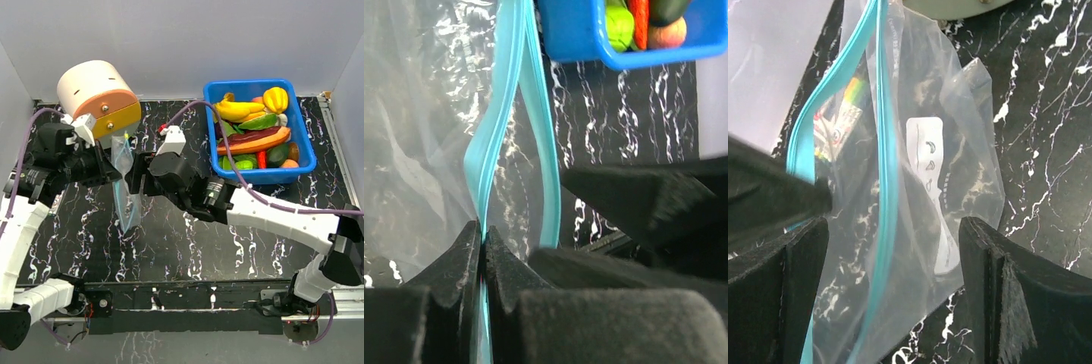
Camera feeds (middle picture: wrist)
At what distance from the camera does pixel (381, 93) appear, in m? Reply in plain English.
The distance between the lens and pixel (381, 93) is 0.34 m.
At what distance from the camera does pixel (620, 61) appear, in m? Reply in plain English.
The distance between the lens and pixel (620, 61) is 0.39 m.
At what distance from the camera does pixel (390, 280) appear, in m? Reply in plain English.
The distance between the lens and pixel (390, 280) is 0.36 m.
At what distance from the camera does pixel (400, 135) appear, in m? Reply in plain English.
The distance between the lens and pixel (400, 135) is 0.35 m.
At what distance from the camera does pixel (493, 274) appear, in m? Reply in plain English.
The distance between the lens and pixel (493, 274) is 0.08 m.
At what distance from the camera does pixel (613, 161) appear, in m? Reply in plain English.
The distance between the lens and pixel (613, 161) is 0.61 m.
